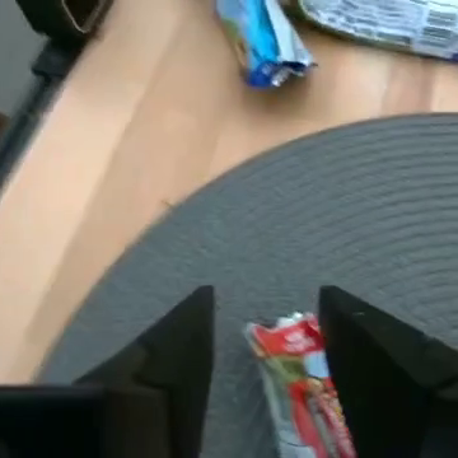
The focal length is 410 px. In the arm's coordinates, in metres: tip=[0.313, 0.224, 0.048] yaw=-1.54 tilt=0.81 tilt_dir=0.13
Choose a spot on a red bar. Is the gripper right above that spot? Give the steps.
Red bar: at (299, 375)
Spot straight below the gripper: (270, 334)
Error right in the image: about 0.010 m
Error up in the image: about -0.014 m
Image right, in the arm's axes = (cos(yaw), sin(yaw)) = (cos(-1.54), sin(-1.54)) = (0.031, -1.000)
Image up, in the arm's axes = (-sin(yaw), cos(yaw)) = (1.000, 0.031)
Move = error right * image right + error up * image up = 0.010 * (0.031, -1.000) + (-0.014) * (1.000, 0.031) = (-0.014, -0.010) m
Target = tip + move = (0.313, 0.224) + (-0.014, -0.010) = (0.299, 0.214) m
Length of the move = sqrt((-0.014)^2 + (-0.010)^2) = 0.017 m
Lined up (within 0.02 m)? 0.017 < 0.02, so yes
